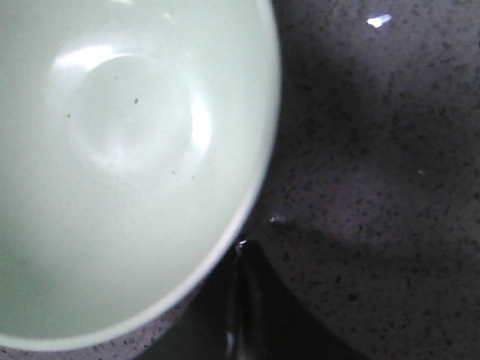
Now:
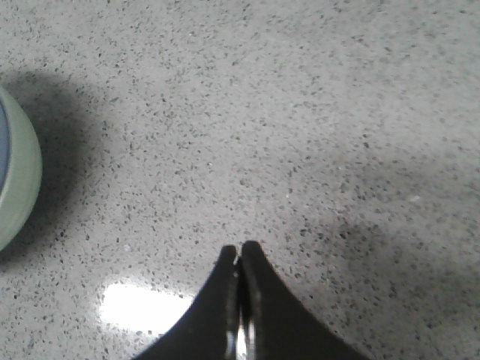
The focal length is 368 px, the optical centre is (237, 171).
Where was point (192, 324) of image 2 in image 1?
on the gripper
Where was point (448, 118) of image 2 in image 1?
out of view
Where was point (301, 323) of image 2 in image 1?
on the gripper
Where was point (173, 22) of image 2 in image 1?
out of view
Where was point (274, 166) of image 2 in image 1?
out of view
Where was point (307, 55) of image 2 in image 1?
out of view
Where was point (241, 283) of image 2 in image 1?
on the gripper
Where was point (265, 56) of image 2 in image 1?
out of view
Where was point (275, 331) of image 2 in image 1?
on the gripper
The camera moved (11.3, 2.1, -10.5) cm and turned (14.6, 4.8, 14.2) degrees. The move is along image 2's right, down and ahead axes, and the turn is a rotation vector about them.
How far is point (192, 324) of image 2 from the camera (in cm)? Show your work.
Same point in image 1: it moves with the camera, so can't triangulate
Depth by eye ≈ 7.2 cm
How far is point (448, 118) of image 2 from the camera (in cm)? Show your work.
Same point in image 1: out of view, so can't triangulate
Depth by eye ≈ 21.4 cm
